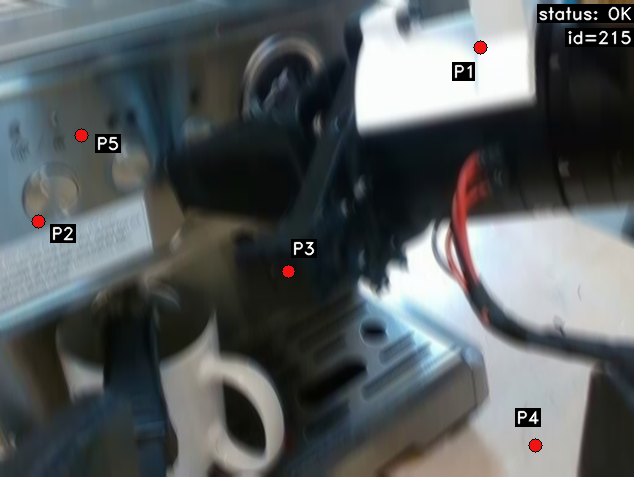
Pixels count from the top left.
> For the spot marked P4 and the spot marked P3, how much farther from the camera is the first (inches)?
around 13.0 inches
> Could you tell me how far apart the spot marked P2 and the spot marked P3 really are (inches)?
around 4.6 inches
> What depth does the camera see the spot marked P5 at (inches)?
around 10.1 inches
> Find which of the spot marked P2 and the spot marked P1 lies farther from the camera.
the spot marked P2
